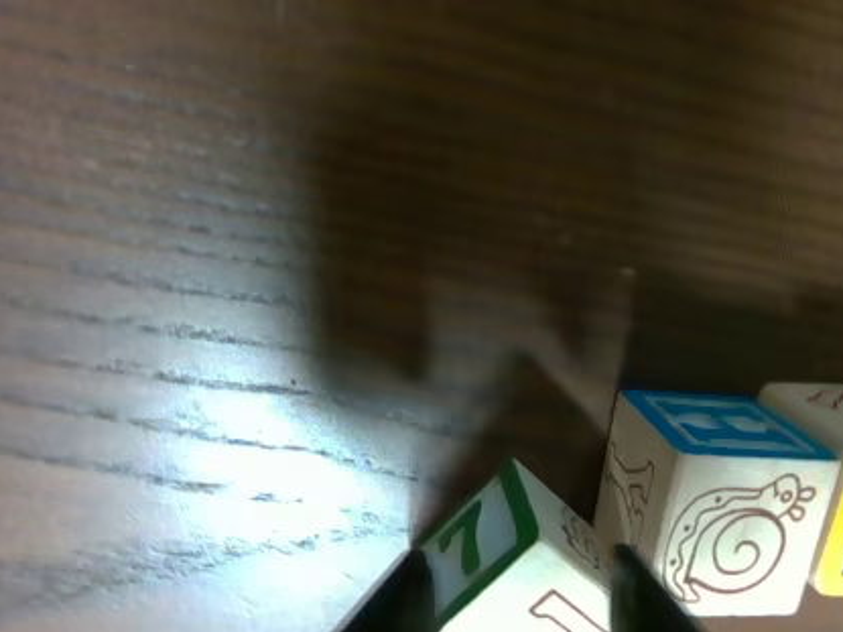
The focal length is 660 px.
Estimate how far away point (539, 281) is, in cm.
12.1
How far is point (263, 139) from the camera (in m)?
0.106
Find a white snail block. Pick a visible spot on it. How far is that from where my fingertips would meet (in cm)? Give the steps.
Where the fingertips would meet: pixel (508, 605), depth: about 9.5 cm
White snail block: pixel (716, 474), depth: about 10.3 cm
Ahead = object depth - fingertip depth = 10.3 - 9.5 = 0.8 cm
Right of the fingertips: about 3.3 cm
Down from the fingertips: about -1.7 cm
Straight-line distance = sqrt(ahead^2 + right^2 + down^2) = sqrt(0.8^2 + 3.3^2 + (-1.7)^2) = 3.8 cm
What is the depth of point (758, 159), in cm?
12.0
